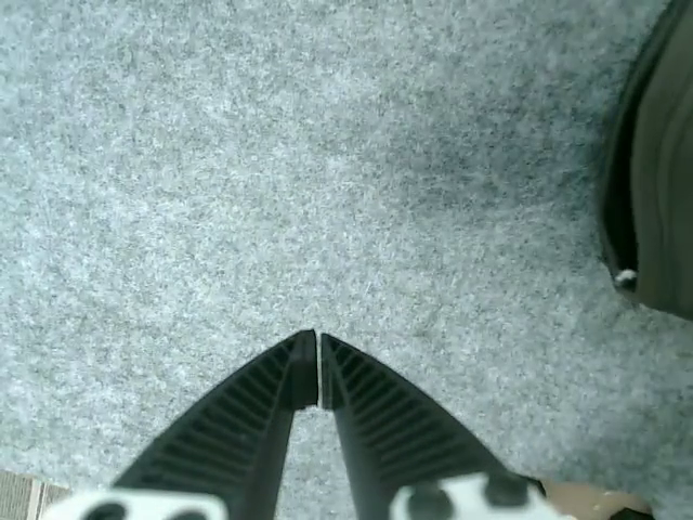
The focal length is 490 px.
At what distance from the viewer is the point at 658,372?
20.5cm

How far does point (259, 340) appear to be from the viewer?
8.37 inches

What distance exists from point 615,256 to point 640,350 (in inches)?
1.73

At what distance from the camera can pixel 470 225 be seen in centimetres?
19.2

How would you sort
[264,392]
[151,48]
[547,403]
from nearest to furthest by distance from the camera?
[264,392] → [151,48] → [547,403]

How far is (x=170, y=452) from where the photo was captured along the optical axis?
0.09 metres

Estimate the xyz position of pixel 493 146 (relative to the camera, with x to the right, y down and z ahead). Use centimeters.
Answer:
(5.5, -4.3, 18.3)

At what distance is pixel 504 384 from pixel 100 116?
0.20 m

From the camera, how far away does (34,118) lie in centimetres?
19.1

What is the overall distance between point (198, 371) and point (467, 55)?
0.556 feet

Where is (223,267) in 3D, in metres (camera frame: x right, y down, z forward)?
(-0.051, 0.002, 0.204)

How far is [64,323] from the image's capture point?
0.21 m

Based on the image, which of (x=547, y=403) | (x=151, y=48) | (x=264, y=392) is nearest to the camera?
(x=264, y=392)

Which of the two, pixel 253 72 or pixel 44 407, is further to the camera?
pixel 44 407

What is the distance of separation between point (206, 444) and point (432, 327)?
131 millimetres

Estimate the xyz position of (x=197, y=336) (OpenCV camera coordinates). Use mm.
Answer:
(-64, 33, 214)

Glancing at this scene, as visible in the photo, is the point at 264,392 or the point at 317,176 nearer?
the point at 264,392

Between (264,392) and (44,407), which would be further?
(44,407)

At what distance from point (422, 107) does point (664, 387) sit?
154mm

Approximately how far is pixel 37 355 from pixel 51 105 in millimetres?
110

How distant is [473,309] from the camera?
20.1cm

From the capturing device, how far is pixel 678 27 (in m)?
0.17

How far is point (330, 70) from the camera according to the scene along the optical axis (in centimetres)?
17.9
